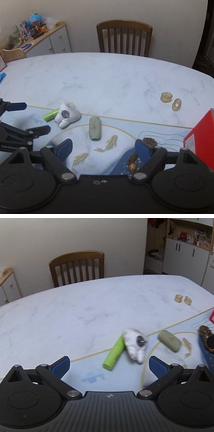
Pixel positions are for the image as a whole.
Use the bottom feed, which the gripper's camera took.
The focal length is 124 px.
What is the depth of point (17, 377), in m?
0.072
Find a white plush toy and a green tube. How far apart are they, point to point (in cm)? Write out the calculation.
White plush toy: at (135, 344), depth ≈ 19.0 cm
Green tube: at (114, 354), depth ≈ 19.0 cm
Offset across the image ≈ 3.7 cm
Depth offset = 19.0 - 19.0 = 0.0 cm
Distance = √(offset across the image² + depth offset²) = √(3.7² + 0.0²) = 3.7 cm
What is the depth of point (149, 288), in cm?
39.8
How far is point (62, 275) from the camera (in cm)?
88.5
